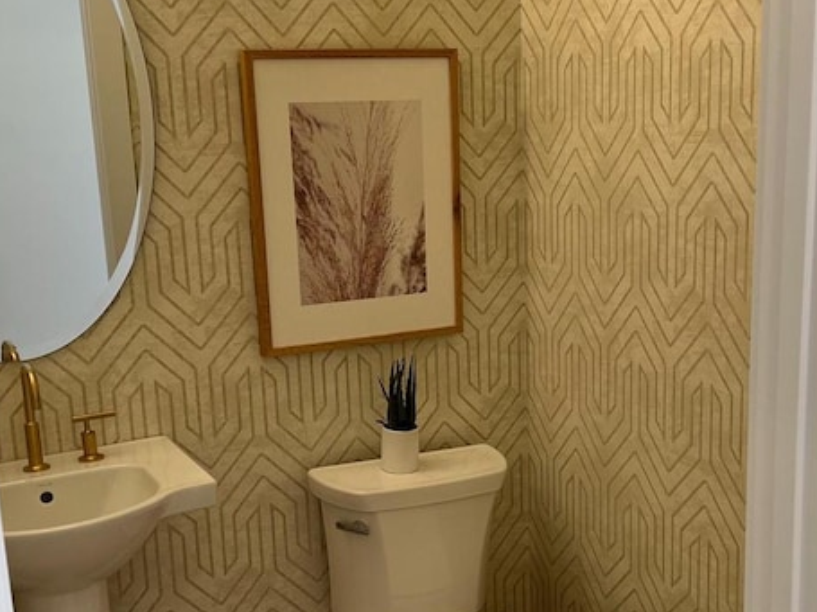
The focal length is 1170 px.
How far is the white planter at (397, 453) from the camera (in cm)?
250.0
